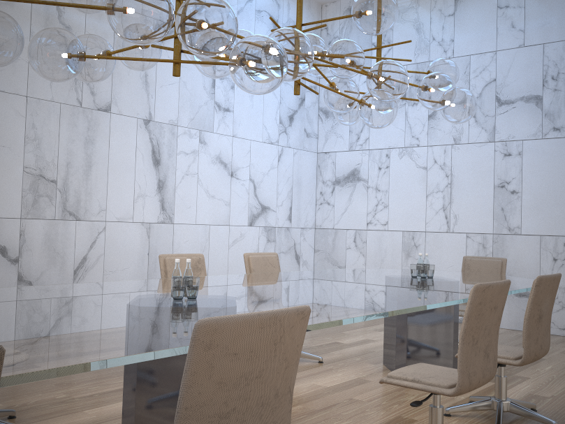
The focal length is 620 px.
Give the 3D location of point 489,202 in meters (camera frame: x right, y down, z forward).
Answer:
(2.82, -0.12, 8.34)

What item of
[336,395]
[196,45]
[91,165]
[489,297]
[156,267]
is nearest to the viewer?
[196,45]

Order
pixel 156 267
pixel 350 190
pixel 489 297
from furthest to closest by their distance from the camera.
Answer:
pixel 350 190, pixel 156 267, pixel 489 297

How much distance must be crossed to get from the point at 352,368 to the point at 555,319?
356 cm

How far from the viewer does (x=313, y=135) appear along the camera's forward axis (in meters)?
10.2

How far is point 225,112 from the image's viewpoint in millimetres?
8587

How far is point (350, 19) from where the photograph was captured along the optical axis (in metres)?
9.93

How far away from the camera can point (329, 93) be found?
4.60m

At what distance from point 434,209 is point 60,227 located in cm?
505

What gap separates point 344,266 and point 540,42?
430cm

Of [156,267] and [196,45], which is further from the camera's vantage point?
[156,267]

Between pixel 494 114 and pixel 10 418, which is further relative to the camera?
pixel 494 114

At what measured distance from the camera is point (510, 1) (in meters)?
8.26

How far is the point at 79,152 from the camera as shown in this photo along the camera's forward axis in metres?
6.87

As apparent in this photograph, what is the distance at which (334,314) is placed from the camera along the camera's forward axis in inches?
116

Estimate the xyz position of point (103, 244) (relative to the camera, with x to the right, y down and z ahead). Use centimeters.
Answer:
(-203, 37, 712)

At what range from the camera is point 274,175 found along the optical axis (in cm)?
940

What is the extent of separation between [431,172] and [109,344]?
7.42 meters

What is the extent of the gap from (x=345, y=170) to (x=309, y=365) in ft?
15.7

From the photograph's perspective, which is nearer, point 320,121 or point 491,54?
point 491,54

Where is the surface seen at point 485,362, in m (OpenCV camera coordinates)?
(1.07, 0.80, 3.26)

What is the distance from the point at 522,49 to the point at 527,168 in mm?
1593

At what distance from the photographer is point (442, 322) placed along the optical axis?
5.34 m
